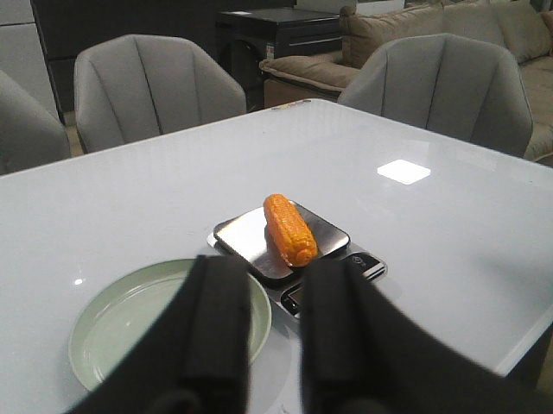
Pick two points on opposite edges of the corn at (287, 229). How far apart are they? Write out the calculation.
True span ≈ 4.2 cm
Edges: (273, 237), (304, 221)
Span in the image = sqrt((304 - 273)^2 + (237 - 221)^2) = 35 px
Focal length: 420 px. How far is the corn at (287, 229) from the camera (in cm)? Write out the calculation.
Depth = focal length * true span / span in the image = 420 * 4.2 / 35 = 50.4 cm
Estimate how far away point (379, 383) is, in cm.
7.0
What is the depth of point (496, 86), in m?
1.114
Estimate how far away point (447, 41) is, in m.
1.200
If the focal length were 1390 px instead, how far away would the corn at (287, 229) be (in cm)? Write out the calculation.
Depth = focal length * true span / span in the image = 1390 * 4.2 / 35 = 166.8 cm
